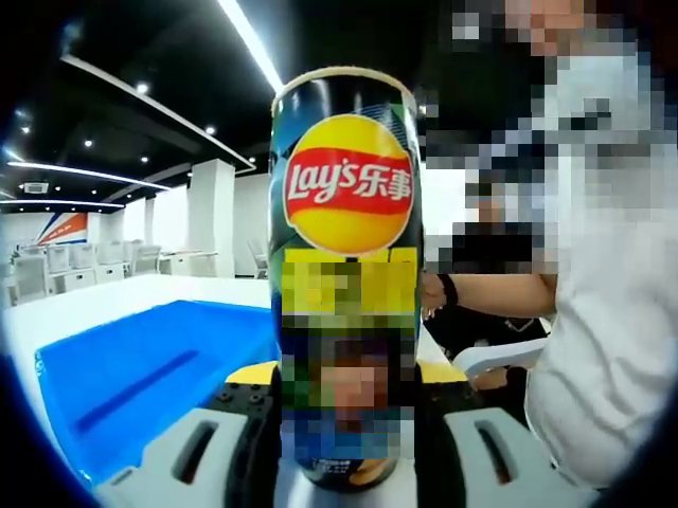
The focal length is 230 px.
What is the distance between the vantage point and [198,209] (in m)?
3.45

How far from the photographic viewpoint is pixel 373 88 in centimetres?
6.3

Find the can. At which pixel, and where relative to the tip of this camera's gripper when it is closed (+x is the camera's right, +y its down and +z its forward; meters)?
(344, 275), offset (0.002, -0.045, -0.055)

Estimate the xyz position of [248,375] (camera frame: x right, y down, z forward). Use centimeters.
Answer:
(-4.4, 5.3, 8.4)

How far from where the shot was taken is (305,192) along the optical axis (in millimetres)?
67

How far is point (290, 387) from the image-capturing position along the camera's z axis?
0.235 ft

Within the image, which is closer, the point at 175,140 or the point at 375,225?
the point at 375,225

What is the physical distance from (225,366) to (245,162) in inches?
195.75

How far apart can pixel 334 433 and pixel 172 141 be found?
4.58 metres

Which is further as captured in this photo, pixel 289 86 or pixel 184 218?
pixel 184 218

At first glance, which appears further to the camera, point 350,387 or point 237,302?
point 237,302

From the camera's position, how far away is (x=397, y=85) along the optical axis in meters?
0.07

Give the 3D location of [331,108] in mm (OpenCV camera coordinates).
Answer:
(-5, -50, 63)

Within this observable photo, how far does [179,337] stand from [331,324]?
0.846ft

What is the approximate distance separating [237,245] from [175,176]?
242.4 cm

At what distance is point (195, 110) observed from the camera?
7.038 ft

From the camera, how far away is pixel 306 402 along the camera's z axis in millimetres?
69

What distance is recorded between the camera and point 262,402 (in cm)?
6.5
